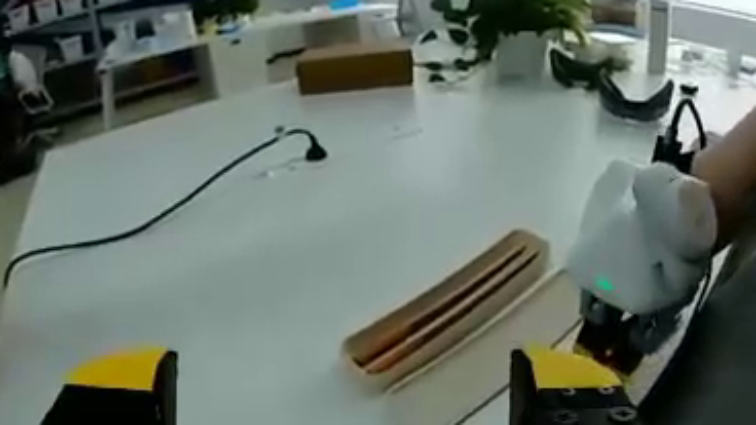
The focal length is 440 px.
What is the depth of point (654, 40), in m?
1.07
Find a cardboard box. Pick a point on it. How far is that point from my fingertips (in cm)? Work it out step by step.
Where the fingertips would meet: at (348, 323), depth ≈ 12.4 cm
Cardboard box: at (376, 62), depth ≈ 109.7 cm
Ahead = object depth - fingertip depth = 109.7 - 12.4 = 97.3 cm
Right of the fingertips ≈ 5.2 cm
Down from the fingertips ≈ -28.9 cm
Total distance = √(ahead² + right² + down²) = √(97.3² + 5.2² + (-28.9)²) = 101.6 cm
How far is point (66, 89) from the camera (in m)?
4.71
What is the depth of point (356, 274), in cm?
45.3
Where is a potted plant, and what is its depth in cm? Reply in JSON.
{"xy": [522, 5], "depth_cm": 100.6}
